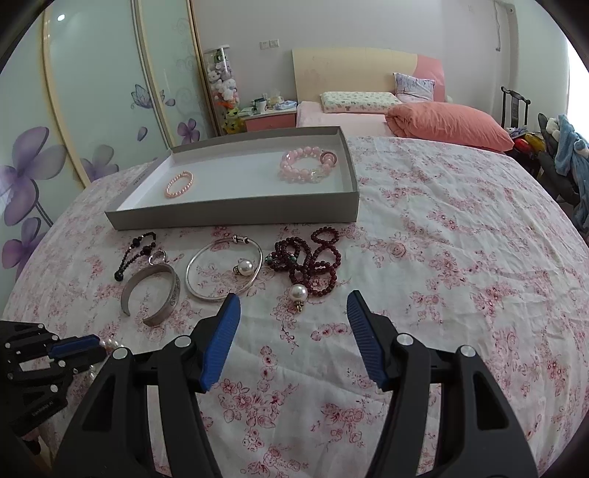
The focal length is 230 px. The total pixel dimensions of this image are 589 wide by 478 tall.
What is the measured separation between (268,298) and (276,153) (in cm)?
25.5

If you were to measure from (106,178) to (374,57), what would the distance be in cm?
218.5

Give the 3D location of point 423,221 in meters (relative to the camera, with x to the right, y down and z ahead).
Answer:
(0.131, -0.017, 0.203)

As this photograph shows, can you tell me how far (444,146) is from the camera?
343 mm

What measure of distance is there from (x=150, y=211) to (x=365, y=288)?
0.774 feet

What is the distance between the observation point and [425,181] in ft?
0.836

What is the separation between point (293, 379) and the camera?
0.120m

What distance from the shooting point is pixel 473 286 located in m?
0.142

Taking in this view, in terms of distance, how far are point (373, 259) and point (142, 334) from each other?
0.671ft

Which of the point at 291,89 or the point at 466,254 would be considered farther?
the point at 291,89

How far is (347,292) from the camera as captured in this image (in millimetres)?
161

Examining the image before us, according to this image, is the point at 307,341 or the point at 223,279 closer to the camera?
the point at 307,341

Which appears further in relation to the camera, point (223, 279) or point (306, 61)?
point (306, 61)

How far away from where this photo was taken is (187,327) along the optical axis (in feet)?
0.495

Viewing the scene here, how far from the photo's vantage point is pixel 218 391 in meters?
0.116

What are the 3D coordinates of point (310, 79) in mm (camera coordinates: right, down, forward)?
(145, -1443, 1684)

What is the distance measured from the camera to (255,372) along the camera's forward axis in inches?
4.92

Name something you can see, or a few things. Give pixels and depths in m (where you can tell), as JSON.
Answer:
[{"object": "pearl earring", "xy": [245, 267], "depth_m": 0.179}, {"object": "pearl pendant", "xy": [298, 293], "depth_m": 0.157}, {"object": "dark red bead string", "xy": [317, 261]}]
